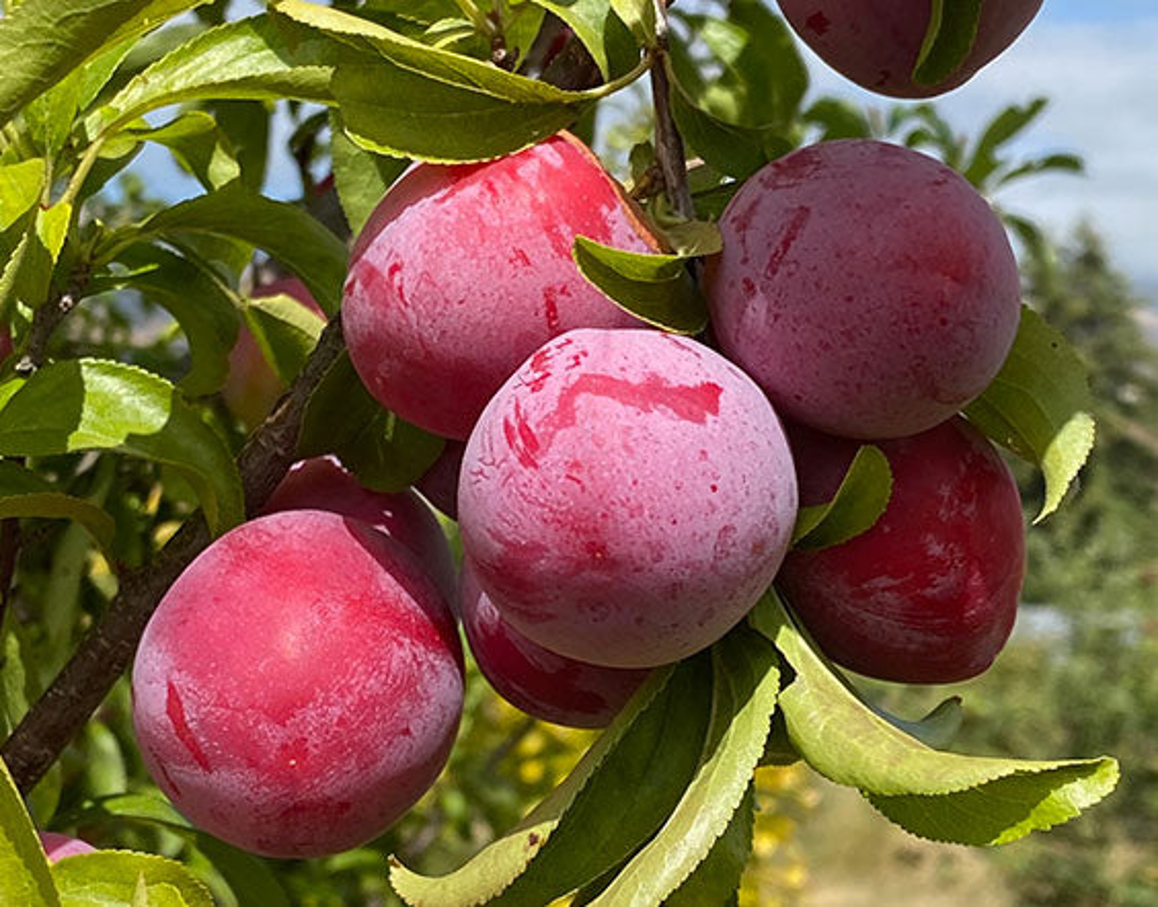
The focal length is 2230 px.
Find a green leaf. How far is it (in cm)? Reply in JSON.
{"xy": [914, 764], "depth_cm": 33.6}
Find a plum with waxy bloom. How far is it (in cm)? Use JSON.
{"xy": [627, 495], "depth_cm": 34.7}
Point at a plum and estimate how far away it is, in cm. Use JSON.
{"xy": [298, 684], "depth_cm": 39.6}
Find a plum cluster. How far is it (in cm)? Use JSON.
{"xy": [596, 479], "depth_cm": 34.8}
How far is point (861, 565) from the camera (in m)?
0.379
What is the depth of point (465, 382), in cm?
37.6
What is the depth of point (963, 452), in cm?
39.3
